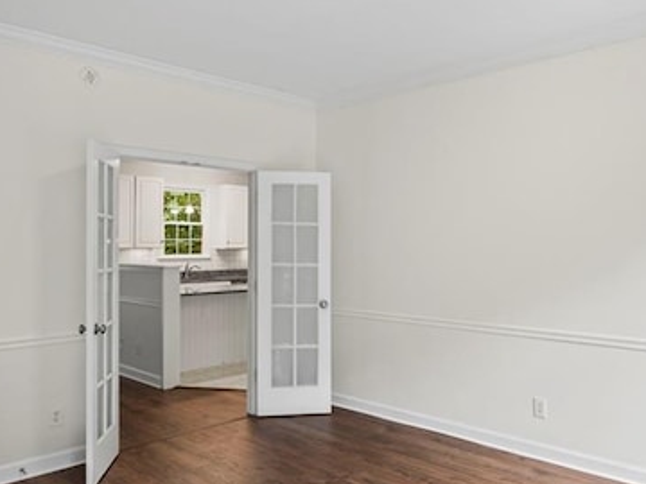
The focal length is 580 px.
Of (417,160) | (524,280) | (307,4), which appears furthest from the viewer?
(417,160)

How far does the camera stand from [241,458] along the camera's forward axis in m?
3.76

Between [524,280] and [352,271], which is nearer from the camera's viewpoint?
[524,280]

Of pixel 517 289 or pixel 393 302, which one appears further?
pixel 393 302

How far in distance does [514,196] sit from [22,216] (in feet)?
10.1

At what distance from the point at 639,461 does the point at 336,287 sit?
8.77 ft

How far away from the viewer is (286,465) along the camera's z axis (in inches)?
143

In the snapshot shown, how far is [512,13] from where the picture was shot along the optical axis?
3.18 metres

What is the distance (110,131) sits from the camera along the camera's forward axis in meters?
3.96

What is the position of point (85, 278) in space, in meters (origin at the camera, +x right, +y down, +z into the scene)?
(-1.47, 0.24, 3.68)

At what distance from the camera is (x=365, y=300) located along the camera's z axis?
482cm

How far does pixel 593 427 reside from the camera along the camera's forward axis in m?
3.40

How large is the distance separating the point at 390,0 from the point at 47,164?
7.40ft

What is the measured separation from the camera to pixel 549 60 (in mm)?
3690

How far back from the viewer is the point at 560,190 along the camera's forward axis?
360 centimetres

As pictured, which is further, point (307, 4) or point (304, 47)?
point (304, 47)

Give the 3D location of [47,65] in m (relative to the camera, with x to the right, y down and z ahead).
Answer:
(-1.66, -1.06, 3.69)

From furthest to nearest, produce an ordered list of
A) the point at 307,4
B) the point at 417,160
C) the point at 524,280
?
the point at 417,160 > the point at 524,280 > the point at 307,4

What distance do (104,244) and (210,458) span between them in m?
1.53

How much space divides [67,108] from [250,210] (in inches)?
62.6

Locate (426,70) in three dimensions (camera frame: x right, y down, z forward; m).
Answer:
(0.75, -1.23, 4.22)

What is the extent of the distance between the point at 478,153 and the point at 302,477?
2453mm

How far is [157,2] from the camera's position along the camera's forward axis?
10.3 ft
